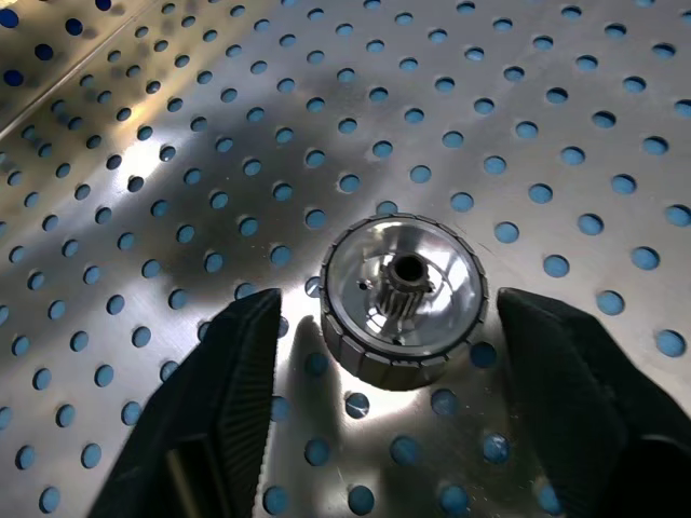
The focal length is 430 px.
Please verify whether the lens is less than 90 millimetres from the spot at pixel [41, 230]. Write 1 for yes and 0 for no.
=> 0
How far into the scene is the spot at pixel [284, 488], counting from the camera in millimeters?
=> Around 100 millimetres.
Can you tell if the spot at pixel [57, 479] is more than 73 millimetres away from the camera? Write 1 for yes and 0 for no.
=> 1
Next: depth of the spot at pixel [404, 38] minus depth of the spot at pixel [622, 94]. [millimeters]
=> Estimated 23 millimetres.
